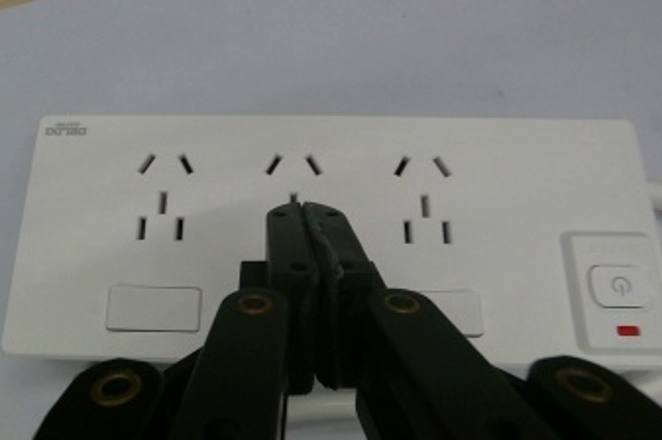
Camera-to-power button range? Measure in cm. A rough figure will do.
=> 13 cm.
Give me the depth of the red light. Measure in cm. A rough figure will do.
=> 13 cm.
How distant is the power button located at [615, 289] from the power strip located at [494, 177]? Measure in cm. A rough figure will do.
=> 5 cm.
